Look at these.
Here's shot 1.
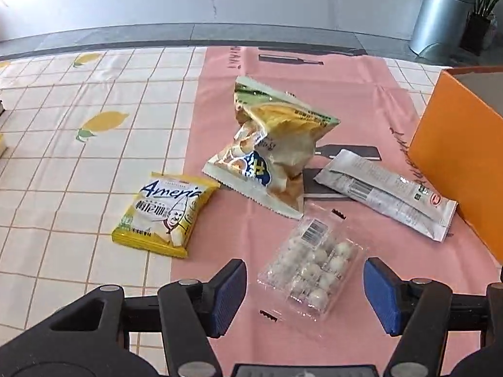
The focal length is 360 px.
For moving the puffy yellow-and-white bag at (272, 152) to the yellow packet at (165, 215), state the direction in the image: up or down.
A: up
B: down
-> B
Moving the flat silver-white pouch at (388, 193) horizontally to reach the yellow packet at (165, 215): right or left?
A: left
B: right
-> A
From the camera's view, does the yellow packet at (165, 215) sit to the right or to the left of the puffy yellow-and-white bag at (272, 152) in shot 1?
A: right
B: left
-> B
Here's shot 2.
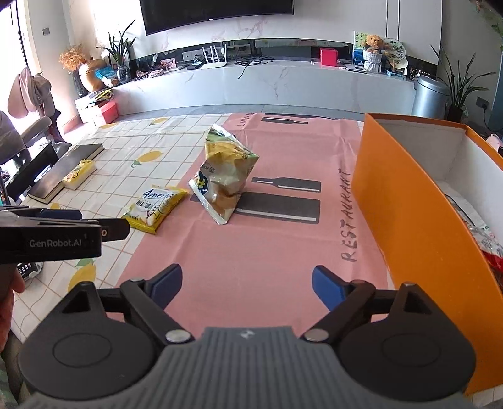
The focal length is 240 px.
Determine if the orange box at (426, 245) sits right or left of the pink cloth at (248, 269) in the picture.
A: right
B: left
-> A
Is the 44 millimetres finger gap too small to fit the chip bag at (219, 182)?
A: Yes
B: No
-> A
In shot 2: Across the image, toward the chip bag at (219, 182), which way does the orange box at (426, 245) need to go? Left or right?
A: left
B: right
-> A
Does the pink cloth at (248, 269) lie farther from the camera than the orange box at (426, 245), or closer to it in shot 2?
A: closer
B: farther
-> B
